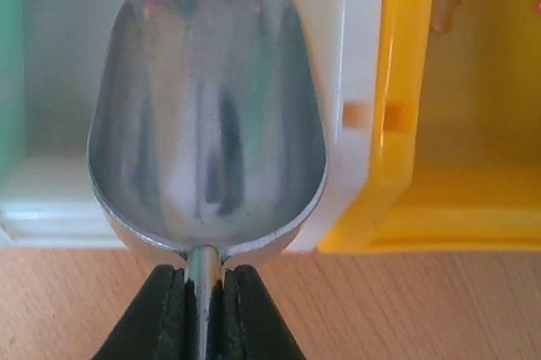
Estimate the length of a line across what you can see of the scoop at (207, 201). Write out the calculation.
True size ~ 4.7 cm
Endpoints: (101, 201), (316, 201)
Size in the image = 316 - 101 = 215 px
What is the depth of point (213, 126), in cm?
12.6
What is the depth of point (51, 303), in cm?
20.8
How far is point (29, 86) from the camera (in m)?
0.193
